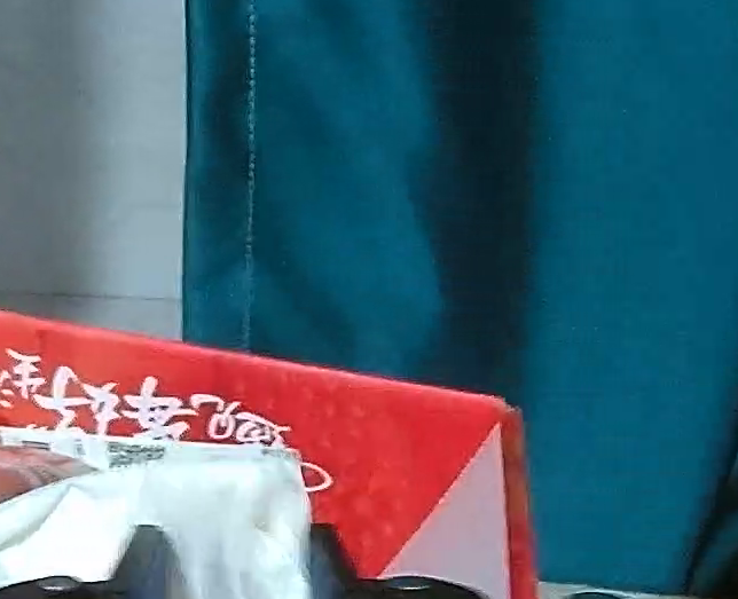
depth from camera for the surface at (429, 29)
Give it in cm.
34.8 cm
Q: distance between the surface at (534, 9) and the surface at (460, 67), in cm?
4.2 cm
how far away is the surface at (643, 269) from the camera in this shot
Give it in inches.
13.8 in
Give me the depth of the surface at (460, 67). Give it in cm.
34.9 cm
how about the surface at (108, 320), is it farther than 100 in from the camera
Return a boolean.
false
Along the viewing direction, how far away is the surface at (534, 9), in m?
0.324 m
